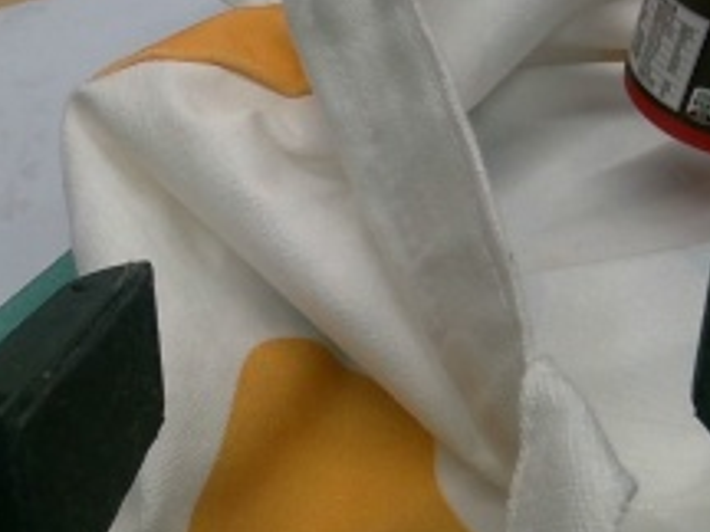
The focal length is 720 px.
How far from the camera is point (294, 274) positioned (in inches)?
6.13

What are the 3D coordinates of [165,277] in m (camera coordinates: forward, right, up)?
(0.157, -0.041, -0.003)

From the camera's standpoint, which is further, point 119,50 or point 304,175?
point 119,50

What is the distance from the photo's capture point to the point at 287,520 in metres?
0.146

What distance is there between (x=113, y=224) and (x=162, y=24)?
0.718 feet

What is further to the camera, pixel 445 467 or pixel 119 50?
pixel 119 50

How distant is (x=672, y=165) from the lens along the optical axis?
0.780ft

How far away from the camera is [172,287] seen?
155mm

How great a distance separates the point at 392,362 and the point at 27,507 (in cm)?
8.9

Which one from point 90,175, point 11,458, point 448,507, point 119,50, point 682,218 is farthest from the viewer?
point 119,50

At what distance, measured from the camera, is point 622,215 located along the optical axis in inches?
8.84

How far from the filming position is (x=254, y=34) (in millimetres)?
191

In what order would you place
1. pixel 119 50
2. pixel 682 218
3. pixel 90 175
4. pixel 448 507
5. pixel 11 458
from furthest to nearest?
pixel 119 50
pixel 682 218
pixel 90 175
pixel 448 507
pixel 11 458

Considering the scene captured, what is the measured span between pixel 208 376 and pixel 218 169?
4.8cm

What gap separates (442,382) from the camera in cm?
14.3

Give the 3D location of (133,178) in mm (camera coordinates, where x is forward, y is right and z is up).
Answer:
(172, -53, 21)

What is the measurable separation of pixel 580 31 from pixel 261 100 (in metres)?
0.139

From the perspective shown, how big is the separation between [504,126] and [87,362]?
20.8cm

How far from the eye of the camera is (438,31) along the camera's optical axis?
0.211 metres

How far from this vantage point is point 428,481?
15.3 cm

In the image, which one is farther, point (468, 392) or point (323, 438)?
point (323, 438)

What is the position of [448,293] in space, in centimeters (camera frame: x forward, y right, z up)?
(13.5, 1.8, -0.5)

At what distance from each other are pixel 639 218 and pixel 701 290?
0.066 m
